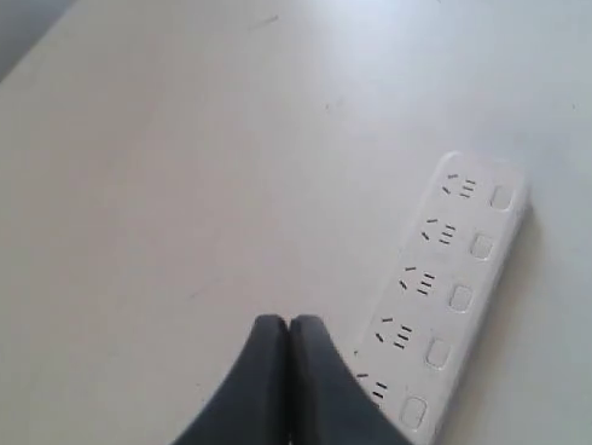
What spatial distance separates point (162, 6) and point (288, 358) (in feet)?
2.219

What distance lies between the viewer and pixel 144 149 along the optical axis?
59.0 cm

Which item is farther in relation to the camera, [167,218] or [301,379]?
[167,218]

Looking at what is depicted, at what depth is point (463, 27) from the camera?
55.9cm

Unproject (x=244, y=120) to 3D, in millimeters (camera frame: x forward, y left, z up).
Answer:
(574, 50, 100)

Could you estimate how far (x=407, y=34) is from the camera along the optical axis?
57.3 centimetres

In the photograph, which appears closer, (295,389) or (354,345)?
(295,389)

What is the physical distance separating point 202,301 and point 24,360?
0.532 feet

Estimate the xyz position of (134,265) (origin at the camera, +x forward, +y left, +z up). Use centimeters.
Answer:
(52.4, 14.3, -3.8)

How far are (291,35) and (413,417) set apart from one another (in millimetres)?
401

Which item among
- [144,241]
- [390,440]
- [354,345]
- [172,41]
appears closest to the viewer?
[390,440]

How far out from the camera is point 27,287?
544 millimetres

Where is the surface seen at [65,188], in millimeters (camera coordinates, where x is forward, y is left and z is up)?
(591, 231, 35)

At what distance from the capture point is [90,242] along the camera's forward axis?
0.550 meters

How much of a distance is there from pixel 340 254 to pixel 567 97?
227 millimetres

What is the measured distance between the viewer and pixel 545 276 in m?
0.427

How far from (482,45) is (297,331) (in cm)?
50.0

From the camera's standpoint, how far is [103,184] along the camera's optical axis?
22.87 inches

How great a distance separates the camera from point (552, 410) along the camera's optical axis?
0.385 m

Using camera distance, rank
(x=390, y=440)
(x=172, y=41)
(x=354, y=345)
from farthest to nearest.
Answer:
(x=172, y=41) → (x=354, y=345) → (x=390, y=440)

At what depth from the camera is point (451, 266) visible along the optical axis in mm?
420

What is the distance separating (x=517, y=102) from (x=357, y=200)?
15.8 cm

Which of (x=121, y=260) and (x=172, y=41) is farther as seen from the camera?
(x=172, y=41)
